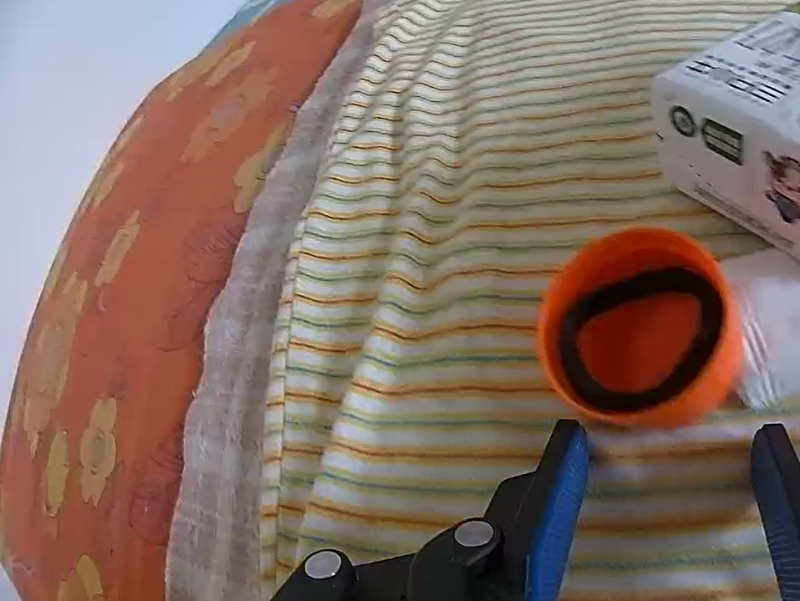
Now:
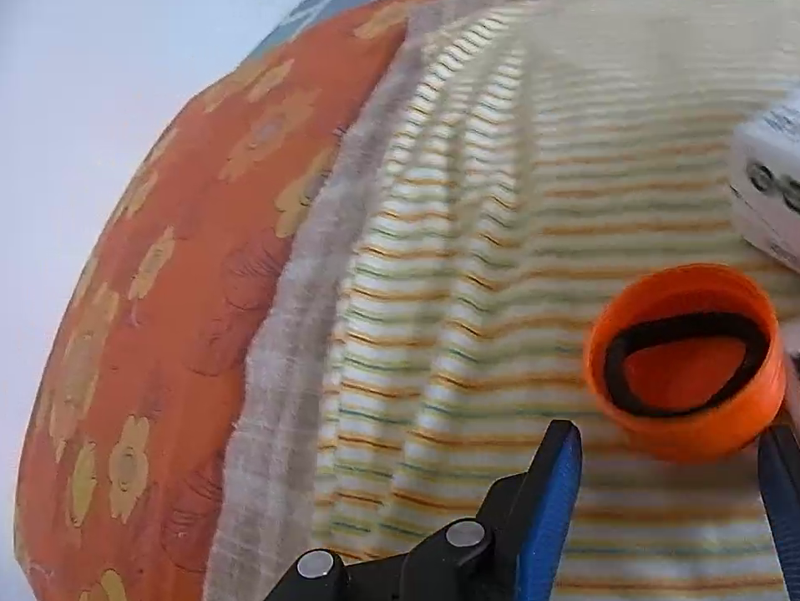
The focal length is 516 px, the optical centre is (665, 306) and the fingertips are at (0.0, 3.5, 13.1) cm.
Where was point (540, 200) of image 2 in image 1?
[480, 158]
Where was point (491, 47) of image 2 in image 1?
[441, 18]
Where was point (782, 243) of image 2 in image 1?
[707, 187]
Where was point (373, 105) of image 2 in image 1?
[328, 80]
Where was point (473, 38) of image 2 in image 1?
[424, 11]
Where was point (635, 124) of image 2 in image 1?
[575, 84]
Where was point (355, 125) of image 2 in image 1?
[309, 100]
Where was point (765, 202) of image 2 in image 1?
[688, 146]
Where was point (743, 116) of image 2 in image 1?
[670, 66]
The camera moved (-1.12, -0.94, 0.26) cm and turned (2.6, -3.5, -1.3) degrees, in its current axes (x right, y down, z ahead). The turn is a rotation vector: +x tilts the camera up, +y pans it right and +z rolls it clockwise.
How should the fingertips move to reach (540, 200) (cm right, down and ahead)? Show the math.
Match in image 1: (480, 158)
Lens distortion: too large to triangulate
Depth by eye ≈ 18.0 cm
Right of the camera ≈ -4.5 cm
Down from the camera ≈ -3.8 cm
Offset = (right, down, depth) - fingertips = (-4.5, -3.8, 18.0) - (0.0, 3.5, 13.1) = (-4.5, -7.3, 4.9) cm
Between the fingers? no
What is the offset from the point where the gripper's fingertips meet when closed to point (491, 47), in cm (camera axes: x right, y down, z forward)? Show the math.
Match in image 1: (441, 18)
Lens distortion: too large to triangulate
Depth by eye ≈ 24.7 cm
Right of the camera ≈ -9.6 cm
Down from the camera ≈ -14.2 cm
Offset = (right, down, depth) - fingertips = (-9.6, -14.2, 24.7) - (0.0, 3.5, 13.1) = (-9.6, -17.7, 11.6) cm
Between the fingers? no
